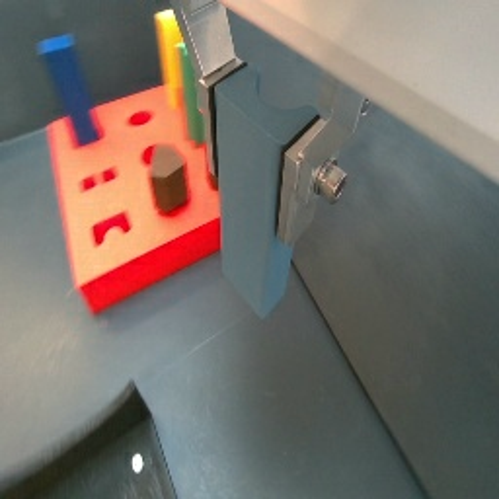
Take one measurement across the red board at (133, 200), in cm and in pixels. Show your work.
True span: about 23.1 cm
Endpoints: (102, 105), (159, 277)
Apparent span = sqrt((159 - 102)^2 + (277 - 105)^2) = 181 px
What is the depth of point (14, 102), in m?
0.468
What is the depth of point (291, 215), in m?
0.126
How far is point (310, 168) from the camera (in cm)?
11.2
